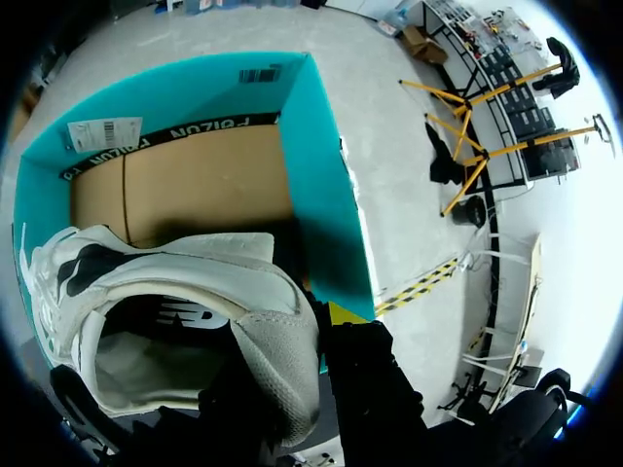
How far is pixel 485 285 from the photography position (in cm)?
181.1

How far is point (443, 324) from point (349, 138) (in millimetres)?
1810

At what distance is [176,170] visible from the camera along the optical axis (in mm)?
234

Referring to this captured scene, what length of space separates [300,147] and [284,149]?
65 millimetres

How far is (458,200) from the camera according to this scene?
155.1cm

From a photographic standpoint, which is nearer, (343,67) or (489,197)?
(343,67)

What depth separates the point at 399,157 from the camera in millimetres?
1375

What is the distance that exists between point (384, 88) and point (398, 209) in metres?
1.065

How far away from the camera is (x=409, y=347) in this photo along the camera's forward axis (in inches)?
53.68

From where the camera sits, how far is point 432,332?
145.8 centimetres

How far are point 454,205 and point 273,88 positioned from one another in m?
1.876

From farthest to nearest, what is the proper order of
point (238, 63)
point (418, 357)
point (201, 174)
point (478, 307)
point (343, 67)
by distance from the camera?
point (478, 307), point (418, 357), point (343, 67), point (201, 174), point (238, 63)

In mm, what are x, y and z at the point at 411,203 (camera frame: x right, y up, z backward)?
(720, 188, -1389)

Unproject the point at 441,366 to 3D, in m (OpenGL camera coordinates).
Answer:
(1.392, -1.487, -1.541)

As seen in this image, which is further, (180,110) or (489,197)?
(489,197)

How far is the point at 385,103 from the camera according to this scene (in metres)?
1.369

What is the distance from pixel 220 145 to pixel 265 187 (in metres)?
0.092

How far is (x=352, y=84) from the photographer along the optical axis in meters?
1.278

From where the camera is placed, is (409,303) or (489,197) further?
(489,197)

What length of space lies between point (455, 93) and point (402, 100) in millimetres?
1021

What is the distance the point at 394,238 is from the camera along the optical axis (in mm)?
1323

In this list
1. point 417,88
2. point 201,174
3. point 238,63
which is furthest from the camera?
point 417,88

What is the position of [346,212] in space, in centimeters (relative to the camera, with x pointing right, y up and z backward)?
(2.5, 1.3, -15.8)
